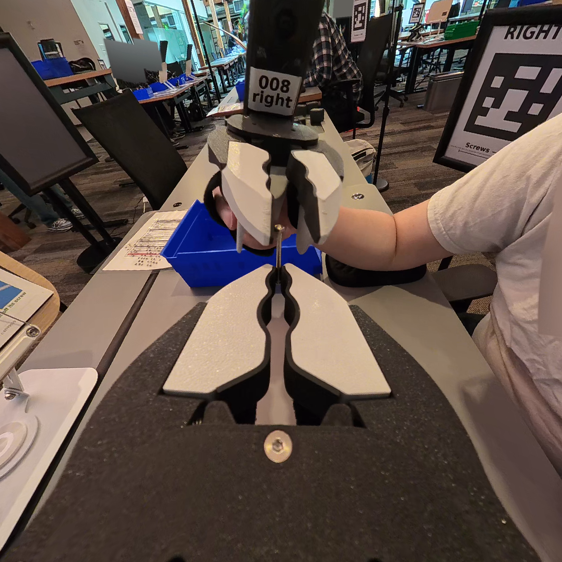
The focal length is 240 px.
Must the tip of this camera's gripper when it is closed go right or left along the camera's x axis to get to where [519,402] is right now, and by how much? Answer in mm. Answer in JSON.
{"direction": "right", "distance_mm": 344}

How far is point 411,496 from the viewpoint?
0.141 feet

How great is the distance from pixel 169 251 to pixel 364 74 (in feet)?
7.38

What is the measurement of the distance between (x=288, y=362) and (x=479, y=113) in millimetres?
829

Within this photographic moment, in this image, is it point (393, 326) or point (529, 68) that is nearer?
point (393, 326)

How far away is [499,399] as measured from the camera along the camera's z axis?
29.2 cm

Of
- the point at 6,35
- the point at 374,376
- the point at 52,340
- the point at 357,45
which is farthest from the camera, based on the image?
the point at 357,45

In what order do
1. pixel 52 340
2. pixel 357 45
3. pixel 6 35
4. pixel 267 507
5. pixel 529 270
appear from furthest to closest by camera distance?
pixel 357 45
pixel 6 35
pixel 52 340
pixel 529 270
pixel 267 507

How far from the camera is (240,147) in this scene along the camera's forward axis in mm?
155

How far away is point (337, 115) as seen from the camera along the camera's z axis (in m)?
1.90

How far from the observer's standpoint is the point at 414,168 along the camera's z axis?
7.412ft

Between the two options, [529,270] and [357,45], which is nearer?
[529,270]

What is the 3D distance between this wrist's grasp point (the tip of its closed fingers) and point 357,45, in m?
3.08

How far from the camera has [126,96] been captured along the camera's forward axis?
3.701 feet

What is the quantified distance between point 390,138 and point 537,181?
329.0cm

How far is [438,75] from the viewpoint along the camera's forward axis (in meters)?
3.11

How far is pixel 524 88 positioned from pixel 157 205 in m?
1.28

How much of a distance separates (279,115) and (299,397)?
0.718ft

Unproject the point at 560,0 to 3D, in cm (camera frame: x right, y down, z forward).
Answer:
(173.1, -173.9, 146.0)

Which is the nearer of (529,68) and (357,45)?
(529,68)

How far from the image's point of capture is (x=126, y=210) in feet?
8.33

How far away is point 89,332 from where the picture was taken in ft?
1.50

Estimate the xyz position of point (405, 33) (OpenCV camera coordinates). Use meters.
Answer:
(2.060, -4.099, 3.901)

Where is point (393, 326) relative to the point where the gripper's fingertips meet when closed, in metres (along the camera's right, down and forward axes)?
(0.183, 0.081, 0.236)

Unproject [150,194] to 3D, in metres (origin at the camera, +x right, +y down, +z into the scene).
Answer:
(-0.610, -0.402, 1.100)

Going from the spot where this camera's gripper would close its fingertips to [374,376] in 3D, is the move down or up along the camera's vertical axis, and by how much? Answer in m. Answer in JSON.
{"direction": "down", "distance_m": 0.036}

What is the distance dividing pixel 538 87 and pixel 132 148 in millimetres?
1353
